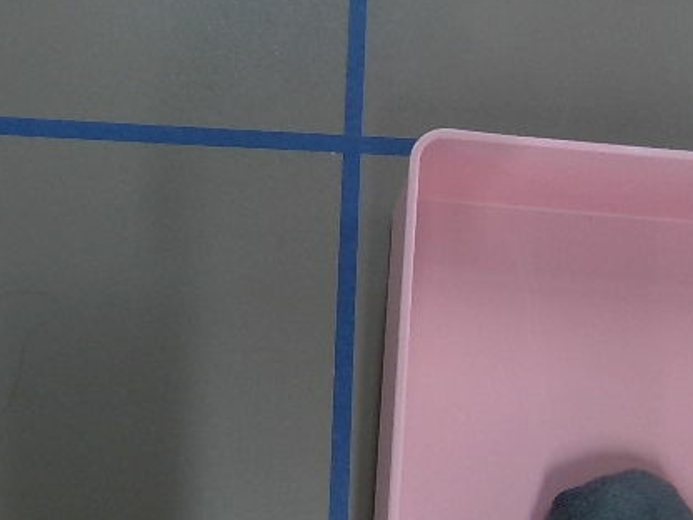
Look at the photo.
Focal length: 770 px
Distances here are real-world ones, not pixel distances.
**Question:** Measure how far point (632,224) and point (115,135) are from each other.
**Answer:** 291 millimetres

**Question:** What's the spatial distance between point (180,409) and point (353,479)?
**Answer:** 98 millimetres

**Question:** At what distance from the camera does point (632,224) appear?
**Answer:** 437 millimetres

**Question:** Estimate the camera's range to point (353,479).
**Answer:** 411 millimetres

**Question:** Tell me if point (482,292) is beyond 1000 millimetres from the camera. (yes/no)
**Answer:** no

